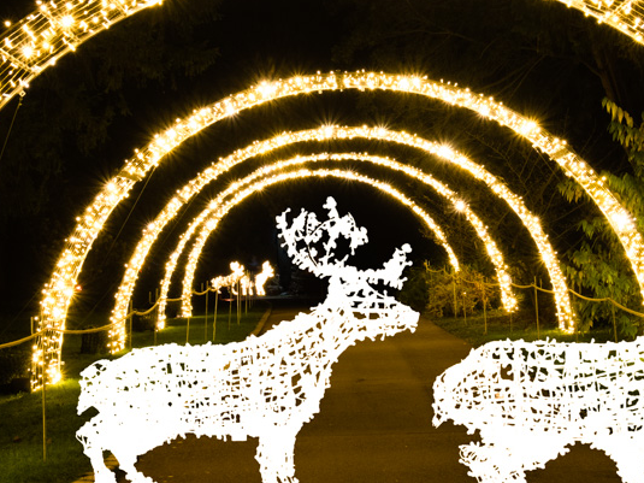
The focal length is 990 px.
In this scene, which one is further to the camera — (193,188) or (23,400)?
(193,188)

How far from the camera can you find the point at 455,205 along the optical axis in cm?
2479

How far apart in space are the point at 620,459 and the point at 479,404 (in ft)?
2.88

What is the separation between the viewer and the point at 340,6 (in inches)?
932

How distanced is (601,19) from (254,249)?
47.9m

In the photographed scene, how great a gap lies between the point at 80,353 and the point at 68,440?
13.0 metres

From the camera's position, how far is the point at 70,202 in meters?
25.6

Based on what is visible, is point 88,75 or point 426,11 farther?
point 426,11

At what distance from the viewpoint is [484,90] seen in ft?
72.4

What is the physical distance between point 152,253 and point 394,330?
26.0m

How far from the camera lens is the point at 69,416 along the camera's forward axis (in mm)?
12199

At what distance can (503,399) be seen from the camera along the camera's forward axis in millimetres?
5972

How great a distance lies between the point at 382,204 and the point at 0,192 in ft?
94.4

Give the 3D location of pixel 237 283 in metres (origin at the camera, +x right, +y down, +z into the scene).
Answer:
(-3.65, 1.82, 43.29)

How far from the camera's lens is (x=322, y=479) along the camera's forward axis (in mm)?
7941

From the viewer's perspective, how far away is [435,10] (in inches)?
870

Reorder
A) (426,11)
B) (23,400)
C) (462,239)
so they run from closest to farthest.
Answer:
(23,400)
(426,11)
(462,239)

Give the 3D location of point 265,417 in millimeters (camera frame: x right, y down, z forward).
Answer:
(-378, 1181, 6734)

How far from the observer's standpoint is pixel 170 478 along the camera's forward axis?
8196 millimetres

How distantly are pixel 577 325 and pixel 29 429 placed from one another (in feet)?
37.1

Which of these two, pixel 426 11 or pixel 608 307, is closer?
pixel 608 307

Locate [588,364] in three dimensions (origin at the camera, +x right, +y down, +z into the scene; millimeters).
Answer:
(1630, 751, 6032)

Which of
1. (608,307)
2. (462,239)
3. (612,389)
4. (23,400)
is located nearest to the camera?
(612,389)
